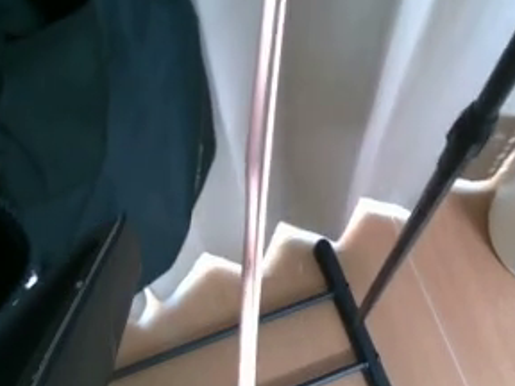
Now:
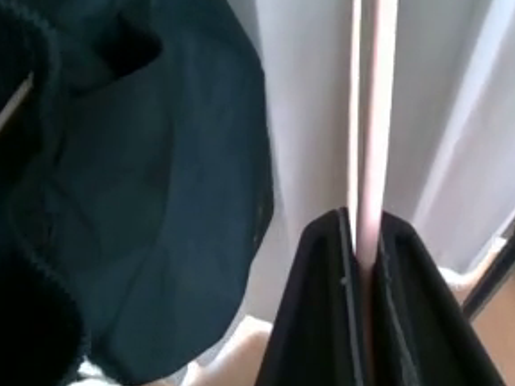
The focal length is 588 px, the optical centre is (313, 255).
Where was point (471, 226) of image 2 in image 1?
[417, 164]
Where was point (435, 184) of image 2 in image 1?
[382, 124]
